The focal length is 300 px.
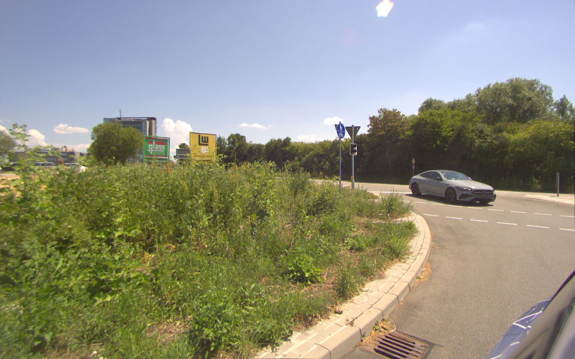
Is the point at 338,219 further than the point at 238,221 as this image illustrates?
No

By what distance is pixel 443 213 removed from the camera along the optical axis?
33.6 ft

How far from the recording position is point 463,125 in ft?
120

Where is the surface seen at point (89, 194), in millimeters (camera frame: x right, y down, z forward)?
(-3099, 289, 4732)

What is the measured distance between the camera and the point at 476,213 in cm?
1041

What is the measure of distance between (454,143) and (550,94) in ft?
69.8

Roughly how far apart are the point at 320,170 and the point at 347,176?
5879mm

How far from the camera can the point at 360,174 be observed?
152ft

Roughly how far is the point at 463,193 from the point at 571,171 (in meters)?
26.7

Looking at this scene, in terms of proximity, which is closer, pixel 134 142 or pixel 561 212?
pixel 561 212

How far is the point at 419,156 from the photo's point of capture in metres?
40.1

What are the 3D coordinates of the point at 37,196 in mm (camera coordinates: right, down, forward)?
(-3285, 264, 3976)

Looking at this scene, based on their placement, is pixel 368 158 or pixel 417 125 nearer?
pixel 417 125

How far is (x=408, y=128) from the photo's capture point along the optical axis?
40378mm

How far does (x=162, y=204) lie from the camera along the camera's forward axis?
5.25 metres

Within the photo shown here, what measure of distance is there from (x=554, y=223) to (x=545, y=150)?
1118 inches

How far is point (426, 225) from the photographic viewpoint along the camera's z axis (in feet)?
25.7

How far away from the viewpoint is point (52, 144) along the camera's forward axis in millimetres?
4799

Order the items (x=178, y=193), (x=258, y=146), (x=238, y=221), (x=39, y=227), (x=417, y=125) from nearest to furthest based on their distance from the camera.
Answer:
1. (x=39, y=227)
2. (x=178, y=193)
3. (x=238, y=221)
4. (x=417, y=125)
5. (x=258, y=146)

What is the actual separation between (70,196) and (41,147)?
0.84 meters

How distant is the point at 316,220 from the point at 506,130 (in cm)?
3731

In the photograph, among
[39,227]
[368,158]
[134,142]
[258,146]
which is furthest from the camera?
[258,146]

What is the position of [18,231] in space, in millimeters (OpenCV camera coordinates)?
(-3301, 662, 3698)
